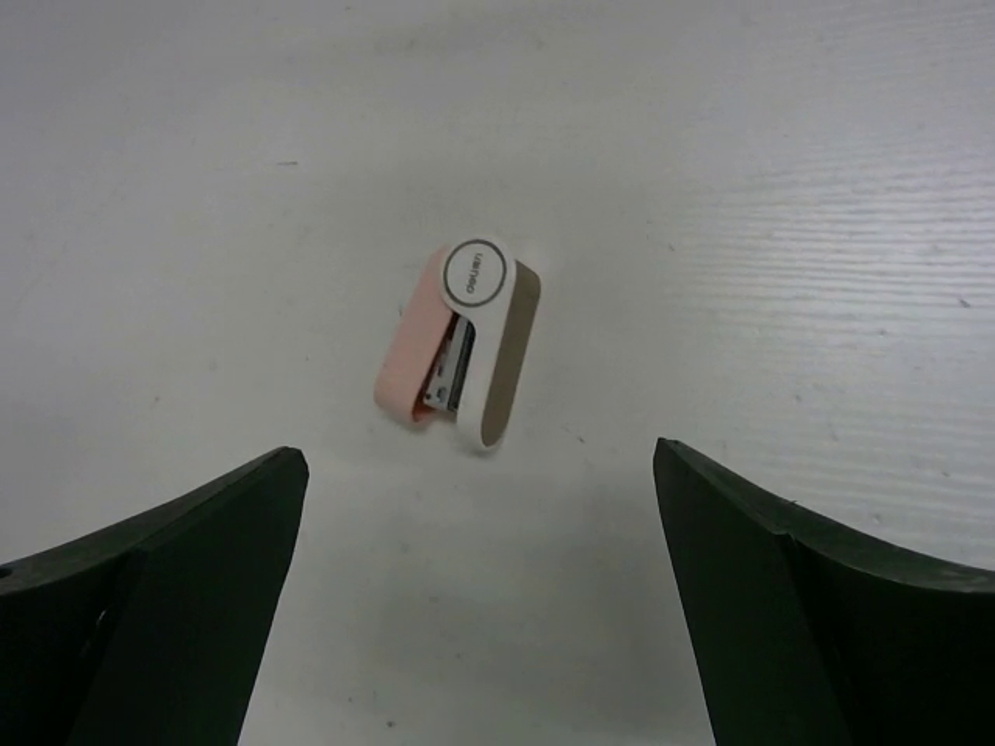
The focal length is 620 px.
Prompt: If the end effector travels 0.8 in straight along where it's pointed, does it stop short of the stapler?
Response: yes

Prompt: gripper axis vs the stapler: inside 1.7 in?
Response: yes

